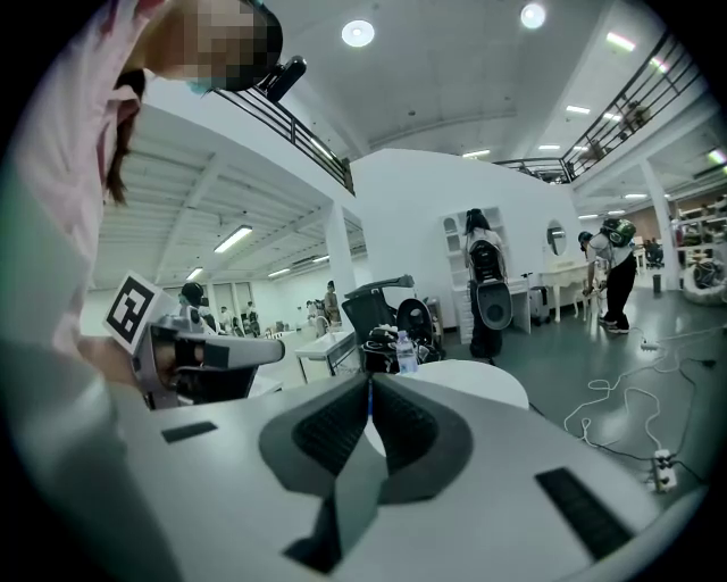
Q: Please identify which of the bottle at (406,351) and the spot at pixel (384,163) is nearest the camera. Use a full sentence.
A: Between the bottle at (406,351) and the spot at pixel (384,163), the lens is nearest to the bottle at (406,351).
